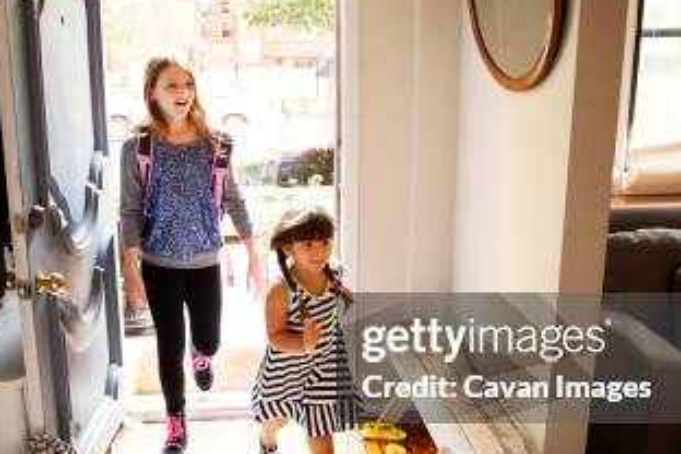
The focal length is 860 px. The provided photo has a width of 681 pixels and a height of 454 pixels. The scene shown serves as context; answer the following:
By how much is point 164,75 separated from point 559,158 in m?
1.17

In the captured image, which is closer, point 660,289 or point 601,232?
point 601,232

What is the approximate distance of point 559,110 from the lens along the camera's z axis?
236 cm

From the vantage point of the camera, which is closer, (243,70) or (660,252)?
(660,252)

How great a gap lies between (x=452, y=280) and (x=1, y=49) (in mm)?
2013

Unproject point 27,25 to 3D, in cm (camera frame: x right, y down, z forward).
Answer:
(-81, -52, 212)

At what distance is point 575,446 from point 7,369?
160 cm

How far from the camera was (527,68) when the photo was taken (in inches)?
99.0

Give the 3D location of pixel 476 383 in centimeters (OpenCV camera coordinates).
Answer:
(44, 51, 293)

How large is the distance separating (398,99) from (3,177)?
1530 mm

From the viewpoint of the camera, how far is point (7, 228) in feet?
7.49

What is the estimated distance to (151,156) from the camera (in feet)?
8.77

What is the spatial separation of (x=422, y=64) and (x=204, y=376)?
4.55ft

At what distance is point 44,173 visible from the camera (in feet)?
7.36

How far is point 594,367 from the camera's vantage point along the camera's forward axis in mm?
2618

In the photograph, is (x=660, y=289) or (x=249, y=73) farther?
(x=249, y=73)

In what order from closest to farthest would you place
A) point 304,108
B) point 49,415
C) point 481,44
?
point 49,415 < point 481,44 < point 304,108

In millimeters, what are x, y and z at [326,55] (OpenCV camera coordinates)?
(-113, -1260, 6335)

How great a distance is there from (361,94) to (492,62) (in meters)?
0.57

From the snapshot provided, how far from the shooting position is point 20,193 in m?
2.06

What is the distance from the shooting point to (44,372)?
2284 millimetres

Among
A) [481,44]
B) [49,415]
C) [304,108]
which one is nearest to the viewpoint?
[49,415]

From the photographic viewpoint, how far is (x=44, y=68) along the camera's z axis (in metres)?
2.25
